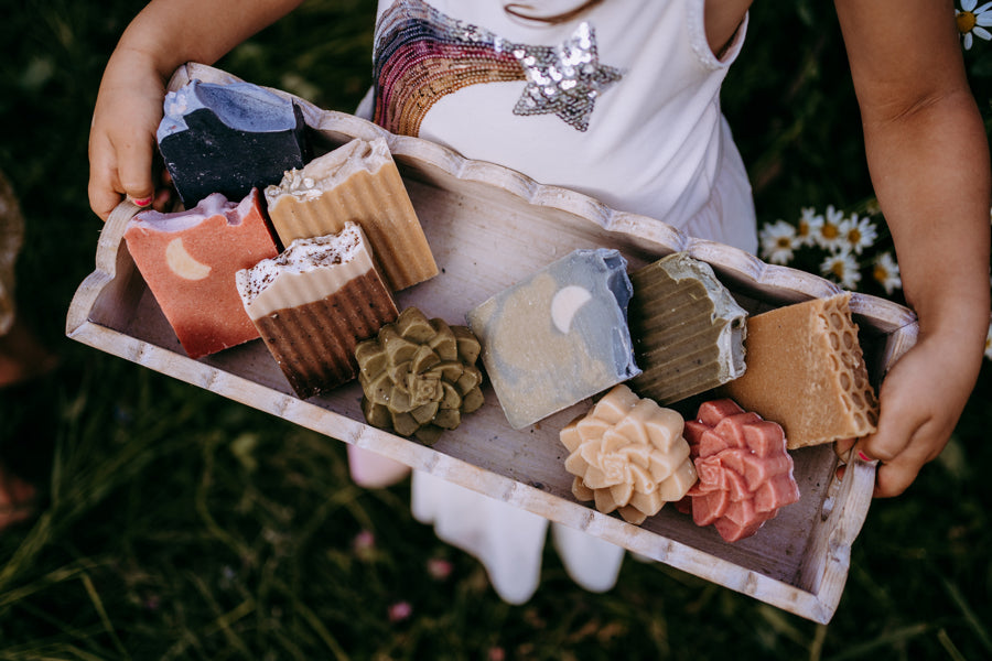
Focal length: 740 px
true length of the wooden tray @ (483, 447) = 41.0 centimetres
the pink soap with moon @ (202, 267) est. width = 6.9 centimetres
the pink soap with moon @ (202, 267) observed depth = 36.5 centimetres
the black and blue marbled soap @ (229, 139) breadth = 7.1 centimetres
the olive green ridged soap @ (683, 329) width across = 7.0 centimetres
